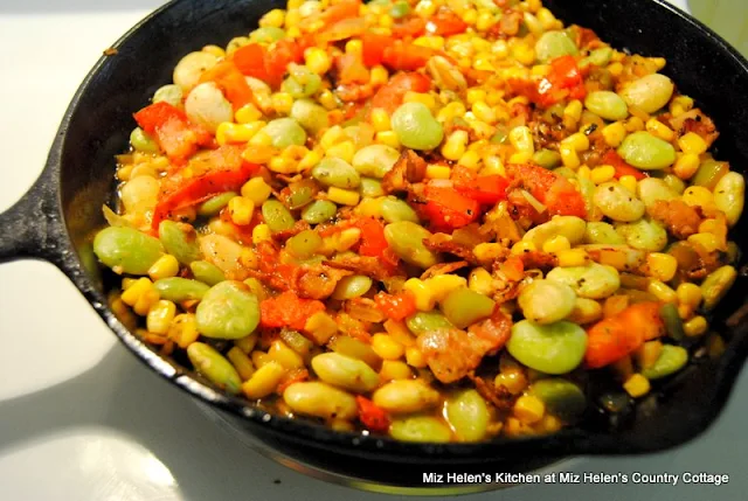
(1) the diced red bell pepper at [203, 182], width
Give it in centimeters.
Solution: ~1.4 centimeters
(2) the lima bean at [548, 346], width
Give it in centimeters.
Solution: ~1.5 centimeters
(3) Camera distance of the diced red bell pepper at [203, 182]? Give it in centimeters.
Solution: ~35.6 centimeters
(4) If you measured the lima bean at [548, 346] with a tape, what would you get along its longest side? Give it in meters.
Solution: ~0.023 meters
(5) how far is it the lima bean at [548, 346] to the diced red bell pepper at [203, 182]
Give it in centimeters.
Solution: ~13.5 centimeters
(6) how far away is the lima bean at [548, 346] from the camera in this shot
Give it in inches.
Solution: ~11.9 inches
